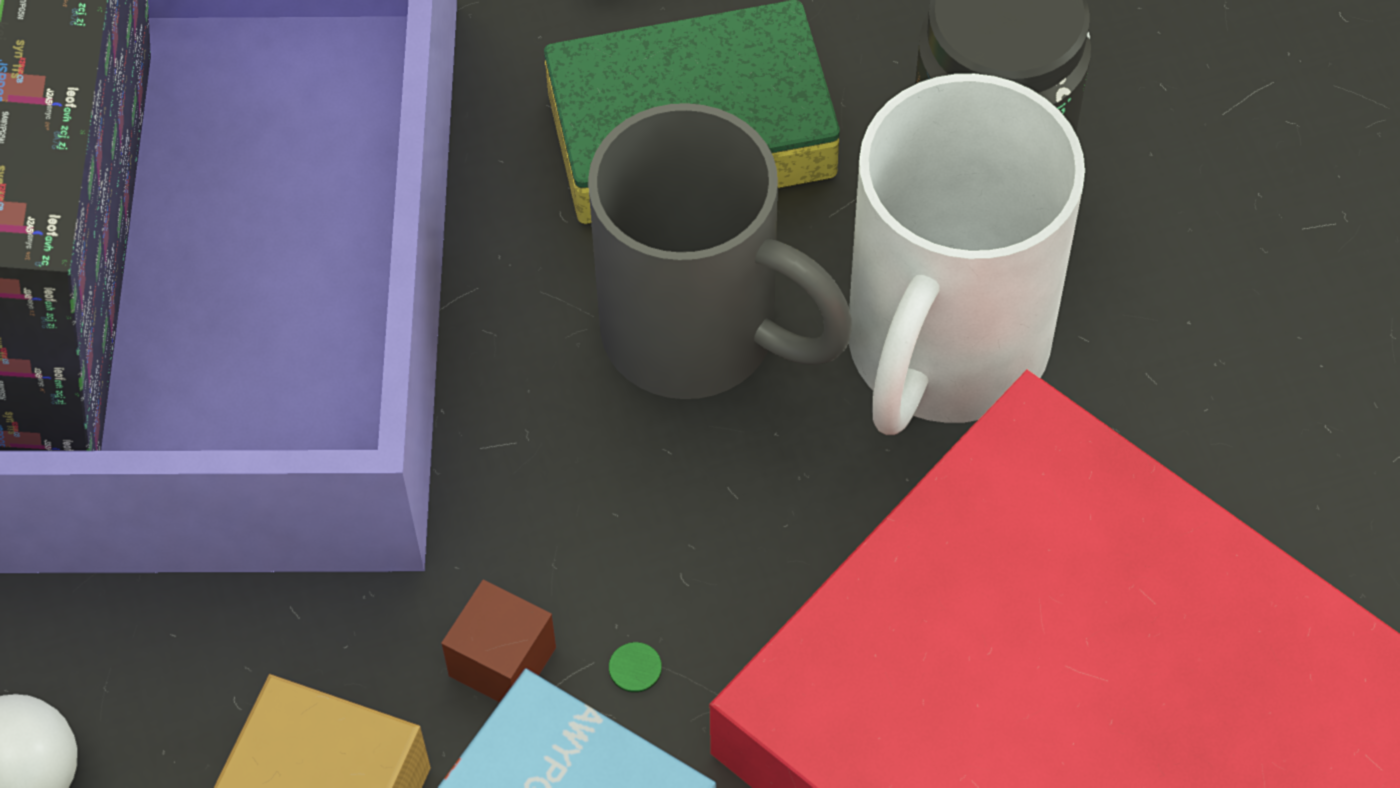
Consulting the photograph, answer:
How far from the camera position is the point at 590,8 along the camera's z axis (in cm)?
111.7

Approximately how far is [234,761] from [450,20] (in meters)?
0.334

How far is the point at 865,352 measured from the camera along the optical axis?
1011 mm

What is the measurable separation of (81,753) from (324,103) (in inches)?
11.26

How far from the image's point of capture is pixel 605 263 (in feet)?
3.185

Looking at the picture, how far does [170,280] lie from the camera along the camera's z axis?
41.30 inches

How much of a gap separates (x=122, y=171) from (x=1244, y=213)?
431 millimetres

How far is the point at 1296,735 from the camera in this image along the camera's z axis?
0.905 m

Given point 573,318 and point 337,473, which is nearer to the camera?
point 337,473

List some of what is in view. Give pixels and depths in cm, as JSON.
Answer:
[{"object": "coin", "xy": [635, 667], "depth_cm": 96.6}]

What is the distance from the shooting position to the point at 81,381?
925mm

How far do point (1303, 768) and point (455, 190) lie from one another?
39.9 cm

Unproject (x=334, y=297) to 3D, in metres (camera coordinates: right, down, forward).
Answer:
(-0.140, -0.037, 1.044)

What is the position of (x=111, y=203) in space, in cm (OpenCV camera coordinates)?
(-21.3, -6.9, 98.3)

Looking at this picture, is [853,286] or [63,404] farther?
[853,286]

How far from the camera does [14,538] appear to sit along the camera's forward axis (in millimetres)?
966

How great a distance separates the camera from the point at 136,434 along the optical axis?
1015 mm

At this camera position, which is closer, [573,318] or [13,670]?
[13,670]
